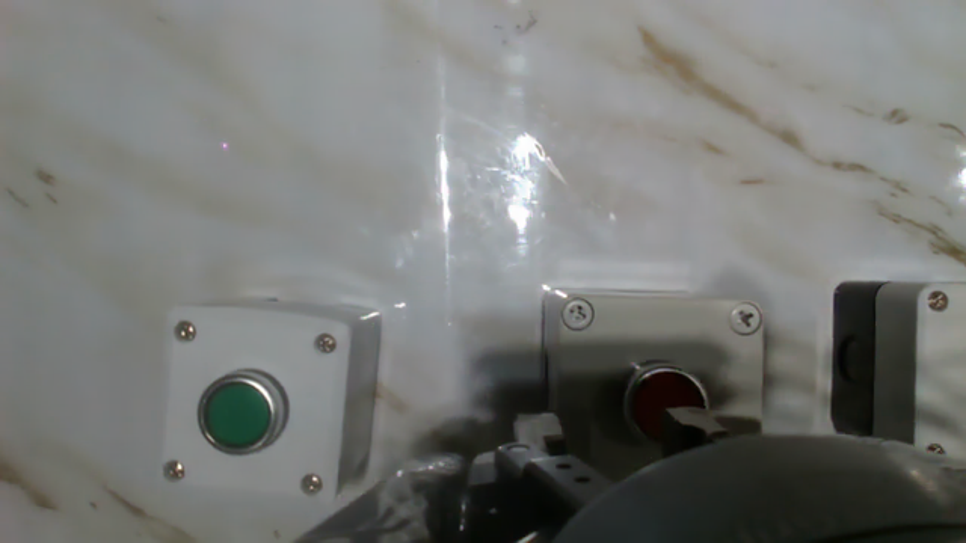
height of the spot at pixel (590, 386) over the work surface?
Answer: ~84 mm
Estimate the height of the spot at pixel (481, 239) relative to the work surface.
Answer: ~0 mm
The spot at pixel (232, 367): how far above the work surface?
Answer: ~75 mm
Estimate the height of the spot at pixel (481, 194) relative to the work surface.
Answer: ~0 mm
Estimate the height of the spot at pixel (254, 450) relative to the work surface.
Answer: ~82 mm
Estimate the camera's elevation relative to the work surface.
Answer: ~330 mm
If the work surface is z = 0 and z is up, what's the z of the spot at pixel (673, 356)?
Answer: ~84 mm
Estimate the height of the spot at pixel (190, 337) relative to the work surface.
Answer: ~74 mm
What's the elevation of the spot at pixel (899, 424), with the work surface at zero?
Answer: ~56 mm
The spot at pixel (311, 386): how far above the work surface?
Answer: ~73 mm
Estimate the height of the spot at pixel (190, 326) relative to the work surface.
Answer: ~74 mm
